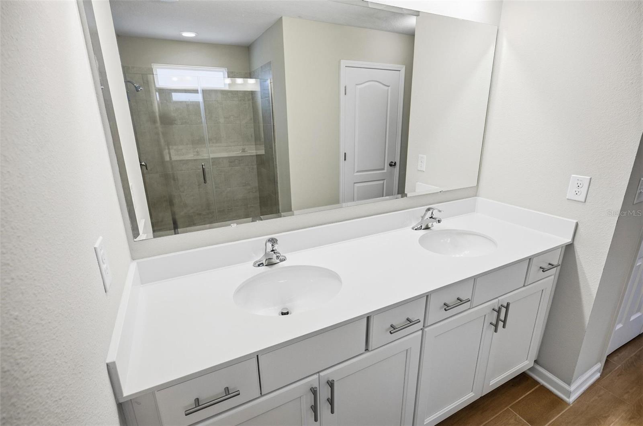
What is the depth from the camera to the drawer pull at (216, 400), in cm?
82.4
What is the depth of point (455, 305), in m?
1.203
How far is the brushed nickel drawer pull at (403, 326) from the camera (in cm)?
110.0
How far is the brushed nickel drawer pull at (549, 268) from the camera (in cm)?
147.5
